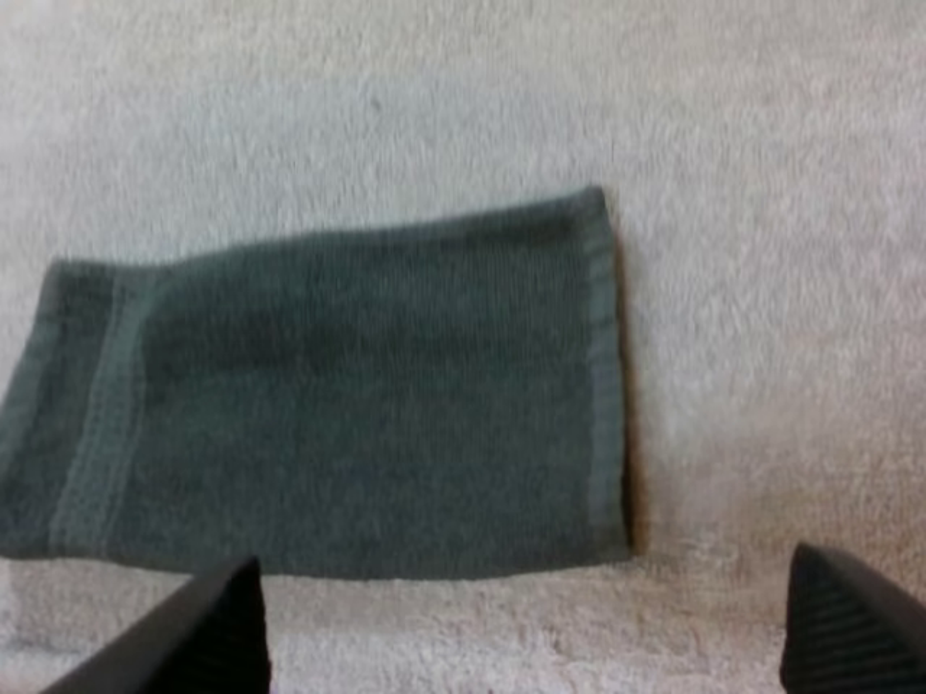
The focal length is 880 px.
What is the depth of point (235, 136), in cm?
40.3
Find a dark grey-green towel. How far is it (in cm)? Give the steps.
Pixel: (387, 404)
Opposite edges: (297, 237), (317, 575)
Size in pixels = sqrt((317 - 297)**2 + (575 - 237)**2) = 339 px
True size ~ 13.7 cm
Depth = focal length * true size / size in pixels = 880 * 13.7 / 339 = 35.6 cm
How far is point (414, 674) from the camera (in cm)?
31.5
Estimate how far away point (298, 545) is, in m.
0.331
